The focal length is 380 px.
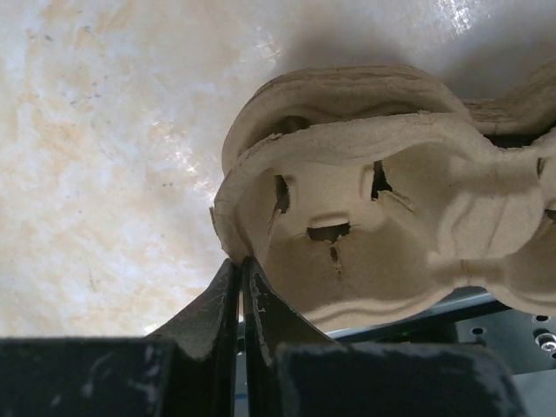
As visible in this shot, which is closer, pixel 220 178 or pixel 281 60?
pixel 281 60

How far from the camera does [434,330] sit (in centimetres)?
28.7

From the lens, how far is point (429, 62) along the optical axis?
0.200 metres

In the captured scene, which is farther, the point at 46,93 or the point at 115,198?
the point at 115,198

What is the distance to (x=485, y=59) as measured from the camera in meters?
0.195

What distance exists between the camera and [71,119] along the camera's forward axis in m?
0.251

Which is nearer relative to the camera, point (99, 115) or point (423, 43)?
point (423, 43)

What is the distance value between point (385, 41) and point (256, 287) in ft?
0.507

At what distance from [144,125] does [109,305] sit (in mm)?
201

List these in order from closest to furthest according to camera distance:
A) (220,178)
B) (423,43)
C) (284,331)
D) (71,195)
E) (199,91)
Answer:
1. (284,331)
2. (423,43)
3. (199,91)
4. (220,178)
5. (71,195)

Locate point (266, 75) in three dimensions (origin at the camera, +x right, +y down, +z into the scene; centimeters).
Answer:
(-0.7, -7.6, 21.6)

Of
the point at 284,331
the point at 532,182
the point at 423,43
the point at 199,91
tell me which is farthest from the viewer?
the point at 199,91

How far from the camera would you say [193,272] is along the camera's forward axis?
311mm

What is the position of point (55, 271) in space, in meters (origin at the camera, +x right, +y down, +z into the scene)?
(-0.213, 0.060, 0.342)

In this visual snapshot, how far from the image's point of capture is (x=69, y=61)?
0.229 metres

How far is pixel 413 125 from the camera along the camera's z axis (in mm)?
127

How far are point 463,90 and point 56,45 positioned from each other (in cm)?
24.0

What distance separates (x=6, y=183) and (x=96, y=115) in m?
0.119

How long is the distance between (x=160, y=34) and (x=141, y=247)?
0.169m

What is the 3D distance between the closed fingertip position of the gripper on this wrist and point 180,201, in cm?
14.1

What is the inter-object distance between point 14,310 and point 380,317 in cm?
40.7

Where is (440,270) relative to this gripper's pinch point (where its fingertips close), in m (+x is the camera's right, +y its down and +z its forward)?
(0.086, 0.006, 0.024)

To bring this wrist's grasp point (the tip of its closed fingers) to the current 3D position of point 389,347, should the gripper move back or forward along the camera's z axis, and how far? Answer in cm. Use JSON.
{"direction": "back", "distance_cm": 11.3}

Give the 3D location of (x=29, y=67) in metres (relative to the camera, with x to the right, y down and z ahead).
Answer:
(-0.164, -0.093, 0.235)

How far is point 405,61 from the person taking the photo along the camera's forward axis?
20.2 centimetres

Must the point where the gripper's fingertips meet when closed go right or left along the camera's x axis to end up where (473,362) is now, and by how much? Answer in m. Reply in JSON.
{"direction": "right", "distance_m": 0.032}

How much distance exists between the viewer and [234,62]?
8.46 inches
